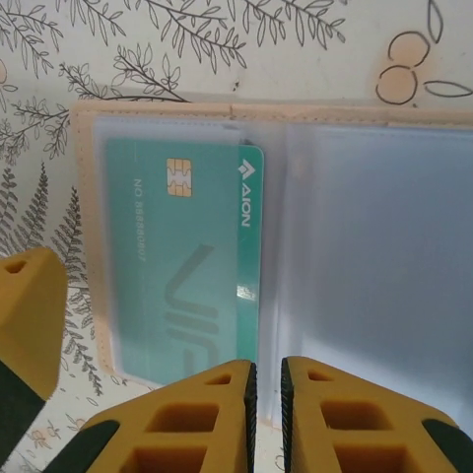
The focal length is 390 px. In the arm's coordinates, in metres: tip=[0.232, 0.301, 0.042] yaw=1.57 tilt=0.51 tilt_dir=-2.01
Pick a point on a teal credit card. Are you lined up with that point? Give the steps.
Teal credit card: pixel (183, 201)
Going straight down, the gripper lands at: (311, 328)
Gap right in the picture ~ -0.042 m
Gap up in the picture ~ 0.037 m
Picture right, in the arm's axes = (cos(yaw), sin(yaw)) = (cos(1.57), sin(1.57)) = (0.001, 1.000)
Picture up, in the arm's axes = (-sin(yaw), cos(yaw)) = (-1.000, 0.001)
Move = gap right * picture right + gap up * picture up = -0.042 * (0.001, 1.000) + 0.037 * (-1.000, 0.001) = (-0.037, -0.042) m
Target = tip + move = (0.232, 0.301) + (-0.037, -0.042) = (0.195, 0.259) m
Distance to move = sqrt((-0.037)**2 + (-0.042)**2) = 0.056 m
Lined up (within 0.02 m)? 0.056 >= 0.02, so no
